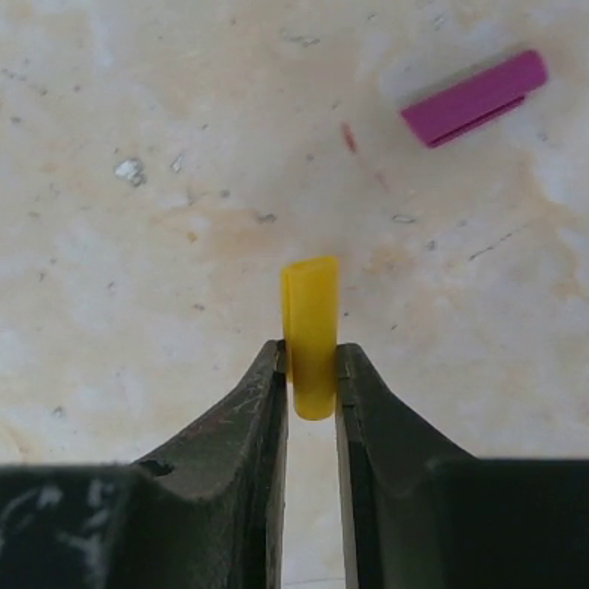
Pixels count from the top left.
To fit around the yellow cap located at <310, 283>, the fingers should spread 1cm.
